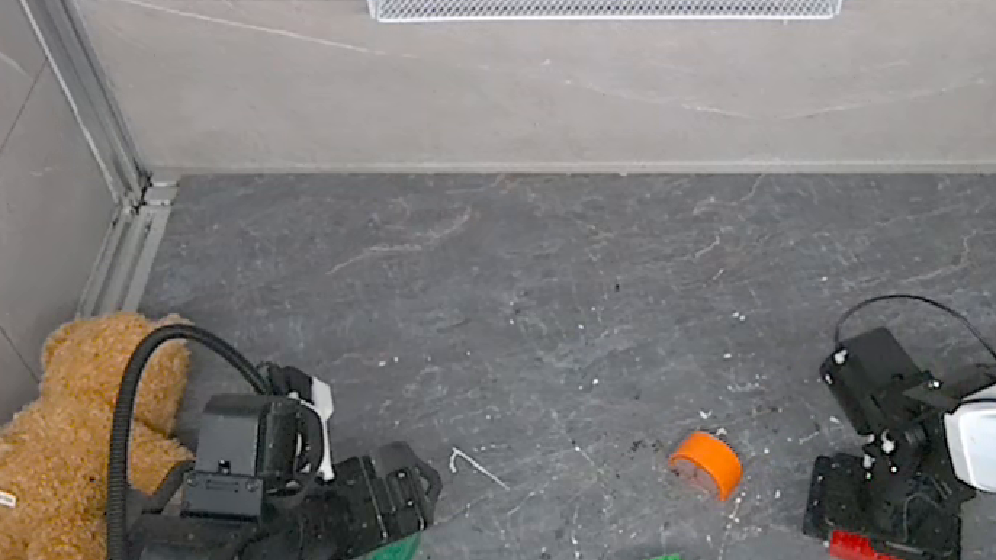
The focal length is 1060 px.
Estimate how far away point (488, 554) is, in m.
0.937
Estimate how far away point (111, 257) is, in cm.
122.6
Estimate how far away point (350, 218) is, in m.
1.197
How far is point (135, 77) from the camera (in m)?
1.162
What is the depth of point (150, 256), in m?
1.173
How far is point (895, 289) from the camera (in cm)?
113.6
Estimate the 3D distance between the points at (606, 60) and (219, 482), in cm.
65.8
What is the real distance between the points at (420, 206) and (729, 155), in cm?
36.6
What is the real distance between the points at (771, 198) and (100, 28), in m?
0.754
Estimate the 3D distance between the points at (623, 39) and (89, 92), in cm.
58.0
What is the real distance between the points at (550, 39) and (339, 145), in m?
0.294
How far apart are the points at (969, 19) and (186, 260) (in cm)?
88.0
